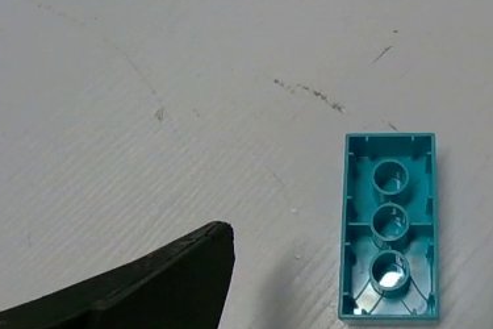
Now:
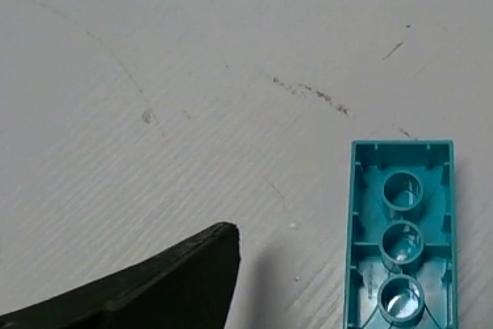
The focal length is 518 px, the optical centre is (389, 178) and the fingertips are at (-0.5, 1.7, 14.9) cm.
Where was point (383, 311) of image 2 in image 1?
[374, 283]
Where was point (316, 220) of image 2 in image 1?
[314, 205]
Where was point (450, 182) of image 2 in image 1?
[432, 169]
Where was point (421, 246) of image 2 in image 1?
[407, 225]
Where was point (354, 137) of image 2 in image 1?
[347, 131]
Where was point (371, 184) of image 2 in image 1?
[363, 173]
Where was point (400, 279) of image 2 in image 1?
[388, 254]
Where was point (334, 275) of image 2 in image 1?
[331, 254]
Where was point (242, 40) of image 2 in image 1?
[245, 45]
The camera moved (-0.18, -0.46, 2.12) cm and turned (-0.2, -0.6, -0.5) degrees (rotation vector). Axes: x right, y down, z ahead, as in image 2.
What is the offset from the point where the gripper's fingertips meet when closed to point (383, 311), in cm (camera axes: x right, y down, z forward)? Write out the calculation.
Same point in image 1: (374, 283)
Lens distortion: small
Without the rotation = (374, 283) rotated by (0.2, 0.6, 0.5) degrees = (379, 281)
Shift in y = 281 - 311 = -30 px
Pixels from centre = 281 - 178 = 103 px
Depth = (focal length * move down - pixels from centre * move ahead) / shift = (518 * (-0.46) - 103 * 2.12) / (-30) = (-238.28 - 218.36) / (-30) = -456.64 / (-30) = 15.2 cm
Right of the camera = (x - centre x) * depth / focal length = (383 - 389) * 15.2 / 518 = -0.2 cm
Down from the camera = (y - centre y) * depth / focal length = (311 - 178) * 15.2 / 518 = 3.9 cm
Offset = (right, down, depth) - fingertips = (-0.2, 3.9, 15.2) - (-0.5, 1.7, 14.9) = (0.3, 2.2, 0.3) cm
Between the fingers? maybe
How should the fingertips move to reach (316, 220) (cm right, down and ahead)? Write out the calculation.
Same point in image 1: (314, 205)
Lens distortion: small
Without the rotation = (314, 205) rotated by (0.2, 0.6, 0.5) degrees = (319, 203)
Shift in y = 203 - 220 = -17 px
Pixels from centre = 203 - 178 = 25 px
Depth = (focal length * move down - pixels from centre * move ahead) / shift = (518 * (-0.46) - 25 * 2.12) / (-17) = (-238.28 - 53) / (-17) = -291.28 / (-17) = 17.1 cm
Right of the camera = (x - centre x) * depth / focal length = (316 - 389) * 17.1 / 518 = -2.4 cm
Down from the camera = (y - centre y) * depth / focal length = (220 - 178) * 17.1 / 518 = 1.4 cm
Offset = (right, down, depth) - fingertips = (-2.4, 1.4, 17.1) - (-0.5, 1.7, 14.9) = (-1.9, -0.3, 2.2) cm
Between the fingers? no
